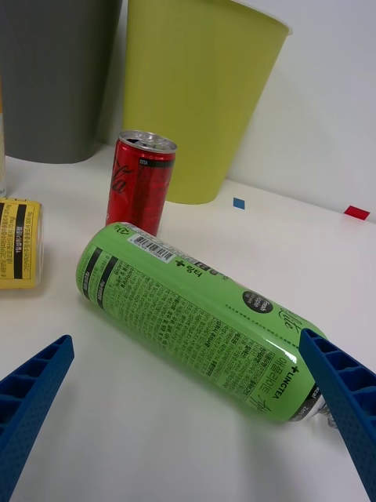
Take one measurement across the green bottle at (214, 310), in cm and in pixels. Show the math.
Actual size ~ 6.0 cm
Edges: (185, 364), (232, 280)
Size in pixels = sqrt((232 - 185)**2 + (364 - 280)**2) = 96 px
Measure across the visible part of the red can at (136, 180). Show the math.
Actual size ~ 4.9 cm
Edges: (113, 175), (168, 187)
Size in pixels = sqrt((168 - 113)**2 + (187 - 175)**2) = 56 px
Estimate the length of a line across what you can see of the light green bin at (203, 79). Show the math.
Actual size ~ 16.6 cm
Edges: (125, 98), (255, 103)
Size in pixels = sqrt((255 - 125)**2 + (103 - 98)**2) = 130 px
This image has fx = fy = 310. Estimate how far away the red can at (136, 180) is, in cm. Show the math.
Depth = focal length * actual size / size in pixels = 310 * 4.9 / 56 = 27.1 cm
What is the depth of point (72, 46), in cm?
34.9
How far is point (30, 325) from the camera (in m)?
0.205
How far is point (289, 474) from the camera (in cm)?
16.9
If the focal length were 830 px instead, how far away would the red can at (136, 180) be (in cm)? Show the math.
Depth = focal length * actual size / size in pixels = 830 * 4.9 / 56 = 72.6 cm
